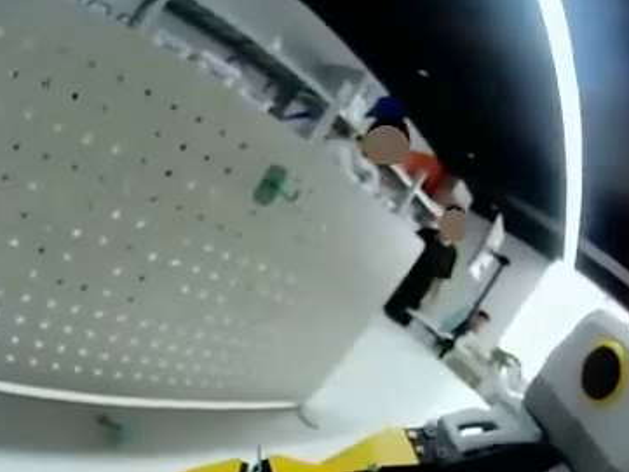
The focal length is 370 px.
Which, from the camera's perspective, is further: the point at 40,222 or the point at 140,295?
the point at 140,295

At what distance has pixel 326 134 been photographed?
2.889 meters

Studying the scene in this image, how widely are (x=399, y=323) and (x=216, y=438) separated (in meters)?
1.917

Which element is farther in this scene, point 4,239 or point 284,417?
point 284,417

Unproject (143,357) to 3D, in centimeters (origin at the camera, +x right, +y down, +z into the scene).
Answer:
(-19.0, 13.5, 36.7)

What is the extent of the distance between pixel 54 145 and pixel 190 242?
0.161 metres

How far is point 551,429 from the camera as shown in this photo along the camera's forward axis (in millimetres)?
133

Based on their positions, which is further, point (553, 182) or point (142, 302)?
point (553, 182)

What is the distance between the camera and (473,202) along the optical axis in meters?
5.308

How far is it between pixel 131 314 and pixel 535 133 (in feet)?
12.136

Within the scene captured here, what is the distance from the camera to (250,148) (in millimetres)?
336

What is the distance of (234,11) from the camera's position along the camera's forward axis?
8.105 feet

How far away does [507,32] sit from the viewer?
2.103 metres

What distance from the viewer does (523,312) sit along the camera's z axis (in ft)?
15.393

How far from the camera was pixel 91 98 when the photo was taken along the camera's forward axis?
0.227 metres

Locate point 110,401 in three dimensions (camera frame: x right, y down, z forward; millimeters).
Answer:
(-240, 196, 362)

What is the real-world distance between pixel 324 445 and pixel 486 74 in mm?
3128

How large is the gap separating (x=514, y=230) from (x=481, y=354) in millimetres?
2745

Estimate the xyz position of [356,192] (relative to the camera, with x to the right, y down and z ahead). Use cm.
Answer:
(5.2, -5.4, 45.4)

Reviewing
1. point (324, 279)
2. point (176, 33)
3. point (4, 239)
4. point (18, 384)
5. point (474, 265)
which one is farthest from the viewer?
point (176, 33)

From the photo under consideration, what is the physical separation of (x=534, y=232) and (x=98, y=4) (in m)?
5.736

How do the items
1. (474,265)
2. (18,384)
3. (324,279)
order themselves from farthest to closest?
1. (474,265)
2. (324,279)
3. (18,384)

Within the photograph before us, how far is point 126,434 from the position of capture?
1.101 feet
